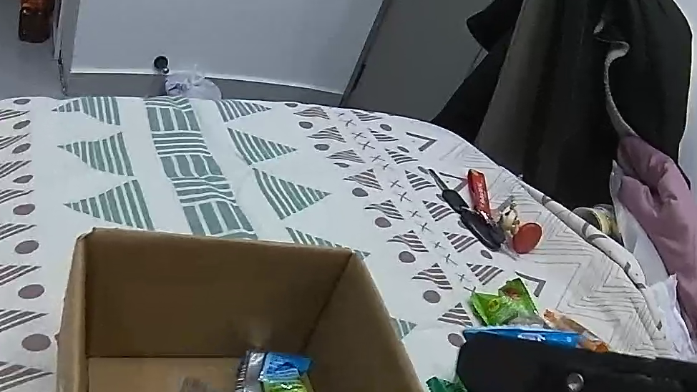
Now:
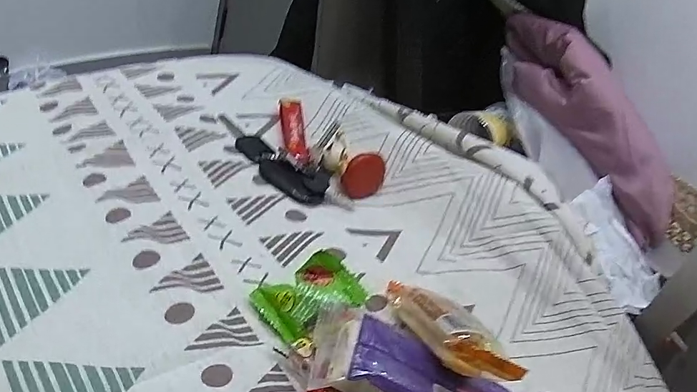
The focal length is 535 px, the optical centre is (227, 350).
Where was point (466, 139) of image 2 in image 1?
[589, 228]
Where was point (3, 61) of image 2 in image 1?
[163, 60]
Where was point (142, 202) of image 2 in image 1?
[394, 217]
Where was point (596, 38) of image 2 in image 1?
[683, 168]
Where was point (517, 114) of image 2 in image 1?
[619, 216]
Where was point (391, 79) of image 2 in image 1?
[532, 169]
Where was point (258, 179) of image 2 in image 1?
[461, 223]
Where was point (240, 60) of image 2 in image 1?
[433, 128]
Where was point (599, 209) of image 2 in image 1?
[666, 298]
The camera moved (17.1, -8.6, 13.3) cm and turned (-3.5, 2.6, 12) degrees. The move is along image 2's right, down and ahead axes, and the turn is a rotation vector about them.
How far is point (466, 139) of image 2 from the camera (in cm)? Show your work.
In image 1: (589, 228)
Lens distortion: too large to triangulate
Depth ≈ 42.6 cm
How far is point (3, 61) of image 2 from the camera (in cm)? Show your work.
In image 1: (163, 60)
Lens distortion: too large to triangulate
Depth ≈ 118.9 cm
